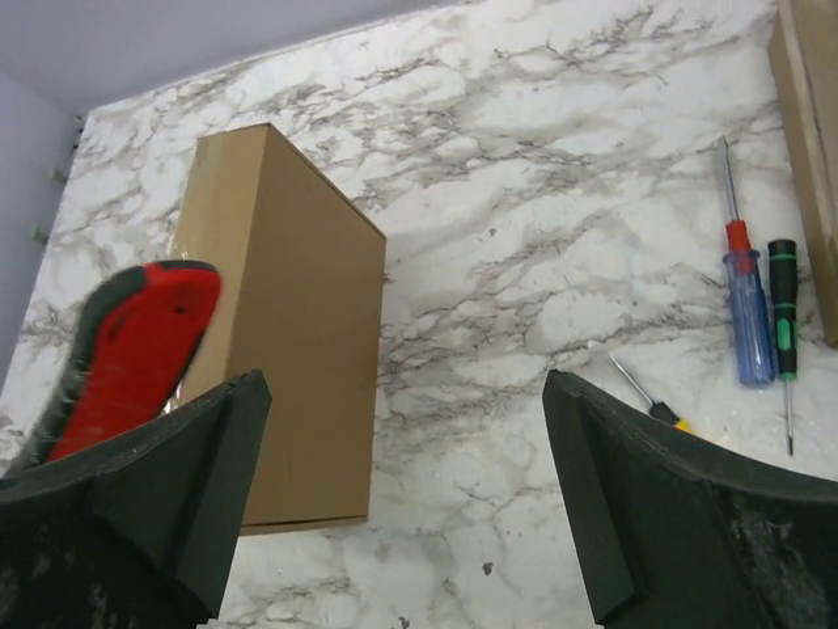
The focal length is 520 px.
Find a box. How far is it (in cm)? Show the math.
Position in the image: (297, 256)
Edges: (279, 133), (279, 530)
Apparent span = 530 − 133 = 397 px
Real span ≈ 26.2 cm
Distance = focal length × real span / apparent span = 520 × 26.2 / 397 = 34.3 cm
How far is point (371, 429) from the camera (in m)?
0.45
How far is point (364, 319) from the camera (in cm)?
44.7
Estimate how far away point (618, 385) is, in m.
0.38
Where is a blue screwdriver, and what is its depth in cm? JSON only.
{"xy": [749, 308], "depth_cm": 35.2}
